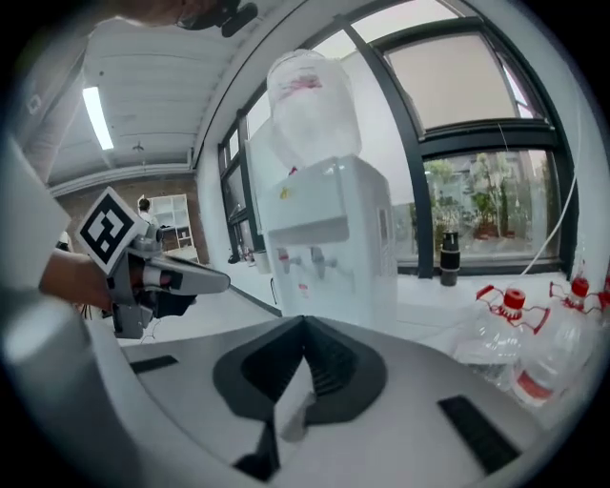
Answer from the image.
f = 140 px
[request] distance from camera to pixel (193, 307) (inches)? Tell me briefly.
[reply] Pixel (193, 307) is at a depth of 60.6 in.
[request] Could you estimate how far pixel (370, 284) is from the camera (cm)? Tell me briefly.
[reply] The distance from the camera to pixel (370, 284) is 22.6 cm.
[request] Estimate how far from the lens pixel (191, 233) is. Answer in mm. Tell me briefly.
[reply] The distance between the lens and pixel (191, 233) is 2495 mm.
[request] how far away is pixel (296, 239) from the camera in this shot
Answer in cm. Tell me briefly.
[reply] Pixel (296, 239) lies at roughly 36.2 cm from the camera.
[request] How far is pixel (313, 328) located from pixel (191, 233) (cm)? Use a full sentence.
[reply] The direct distance between pixel (313, 328) and pixel (191, 233) works out to 340.5 cm.
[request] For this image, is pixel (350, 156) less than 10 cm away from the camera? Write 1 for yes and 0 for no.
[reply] 0
